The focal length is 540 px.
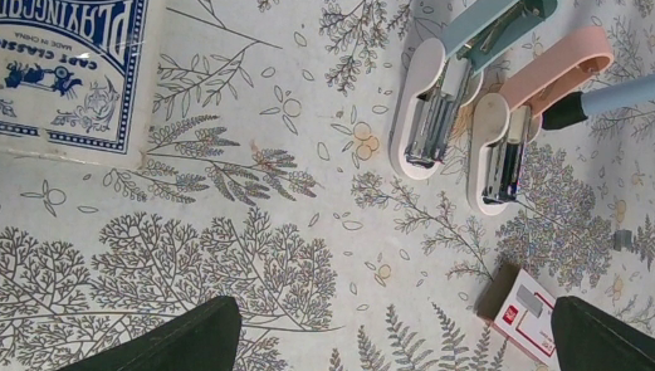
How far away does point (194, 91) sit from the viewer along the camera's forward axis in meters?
0.23

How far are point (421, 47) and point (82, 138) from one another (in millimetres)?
151

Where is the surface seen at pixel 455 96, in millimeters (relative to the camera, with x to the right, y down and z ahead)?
(63, -43, 261)

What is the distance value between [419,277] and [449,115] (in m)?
0.09

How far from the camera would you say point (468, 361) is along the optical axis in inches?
12.19

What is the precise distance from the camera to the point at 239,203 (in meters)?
0.24

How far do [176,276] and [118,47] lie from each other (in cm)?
9.0

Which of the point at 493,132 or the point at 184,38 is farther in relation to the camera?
the point at 493,132

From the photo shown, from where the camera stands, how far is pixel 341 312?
26.6 cm

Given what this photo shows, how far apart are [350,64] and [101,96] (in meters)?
0.11

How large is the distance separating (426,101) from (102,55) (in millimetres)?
139

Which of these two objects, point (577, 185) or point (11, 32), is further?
point (577, 185)

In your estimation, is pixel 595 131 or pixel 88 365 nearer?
pixel 88 365

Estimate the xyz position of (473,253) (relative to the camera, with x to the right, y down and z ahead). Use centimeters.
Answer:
(8.4, 3.9, 30.2)

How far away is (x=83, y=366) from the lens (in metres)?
0.10

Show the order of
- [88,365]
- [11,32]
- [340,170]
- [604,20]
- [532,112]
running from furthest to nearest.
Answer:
[604,20], [532,112], [340,170], [11,32], [88,365]

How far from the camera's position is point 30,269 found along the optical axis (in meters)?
0.21

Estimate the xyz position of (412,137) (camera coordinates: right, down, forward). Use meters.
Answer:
(0.043, -0.023, 0.265)

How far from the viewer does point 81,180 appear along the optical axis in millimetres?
212

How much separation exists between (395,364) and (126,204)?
15.8cm

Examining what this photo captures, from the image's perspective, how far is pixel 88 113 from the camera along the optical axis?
0.635 feet

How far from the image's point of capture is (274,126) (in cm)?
24.2

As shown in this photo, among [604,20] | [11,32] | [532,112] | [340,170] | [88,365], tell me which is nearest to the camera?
[88,365]
